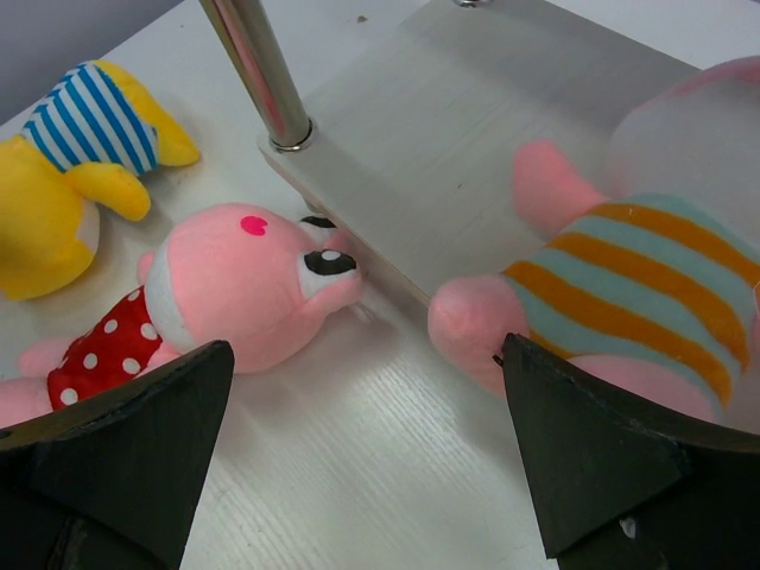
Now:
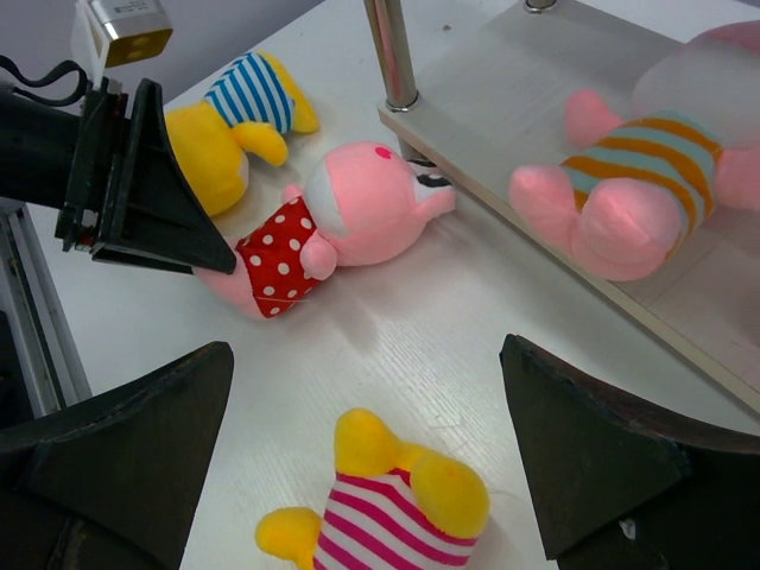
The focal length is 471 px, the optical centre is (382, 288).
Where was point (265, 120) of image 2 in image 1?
[113, 159]
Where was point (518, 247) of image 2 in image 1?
hidden
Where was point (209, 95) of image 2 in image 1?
[27, 127]
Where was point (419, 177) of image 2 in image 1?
[308, 258]
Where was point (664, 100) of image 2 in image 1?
[665, 176]
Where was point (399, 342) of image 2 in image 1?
[300, 480]
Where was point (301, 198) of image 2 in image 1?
[142, 293]
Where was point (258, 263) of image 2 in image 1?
[76, 402]
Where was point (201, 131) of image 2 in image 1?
[13, 181]
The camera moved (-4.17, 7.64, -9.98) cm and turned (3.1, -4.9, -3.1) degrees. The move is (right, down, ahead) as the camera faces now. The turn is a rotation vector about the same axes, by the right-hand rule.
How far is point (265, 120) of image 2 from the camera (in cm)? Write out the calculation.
Same point in image 1: (113, 159)
Lens distortion: small
With the camera's turn undone = (113, 159) rotated by (-3.1, 4.9, 3.1) degrees = (173, 178)
Parallax in x = 173 − 265 = -92 px
Pixels from centre = 173 − 382 = -209 px
Depth = (focal length × move right − pixels from centre × move ahead) / parallax = (471 × (-4.17) − (-209) × (-9.98)) / (-92) = (-1964.07 − 2085.82) / (-92) = -4049.89 / (-92) = 44.0 cm
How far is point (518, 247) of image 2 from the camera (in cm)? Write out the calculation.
Same point in image 1: hidden, so can't triangulate
Depth ≈ 37.1 cm
